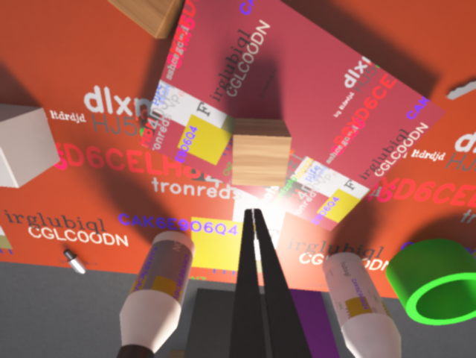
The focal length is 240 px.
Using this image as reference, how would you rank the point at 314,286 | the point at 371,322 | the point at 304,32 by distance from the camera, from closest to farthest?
the point at 304,32
the point at 371,322
the point at 314,286

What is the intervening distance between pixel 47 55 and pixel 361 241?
1.215 ft

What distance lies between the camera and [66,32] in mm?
190

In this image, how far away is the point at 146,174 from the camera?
253 millimetres

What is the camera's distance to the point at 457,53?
0.616 feet

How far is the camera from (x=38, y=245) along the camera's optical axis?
31.5 cm

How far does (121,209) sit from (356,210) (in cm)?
26.9

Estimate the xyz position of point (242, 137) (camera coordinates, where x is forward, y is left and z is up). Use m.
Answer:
(0.165, -0.003, 0.029)

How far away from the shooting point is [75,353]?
2018 mm

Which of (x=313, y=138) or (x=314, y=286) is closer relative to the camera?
(x=313, y=138)

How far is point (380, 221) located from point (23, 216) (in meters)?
0.425

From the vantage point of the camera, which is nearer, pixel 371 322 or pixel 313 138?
pixel 313 138

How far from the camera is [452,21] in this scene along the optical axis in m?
0.178

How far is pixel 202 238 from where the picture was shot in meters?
0.298

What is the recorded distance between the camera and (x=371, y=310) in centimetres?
23.7

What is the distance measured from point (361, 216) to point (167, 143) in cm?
22.5

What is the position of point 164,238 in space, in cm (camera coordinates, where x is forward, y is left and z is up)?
(28.3, 8.8, -7.1)
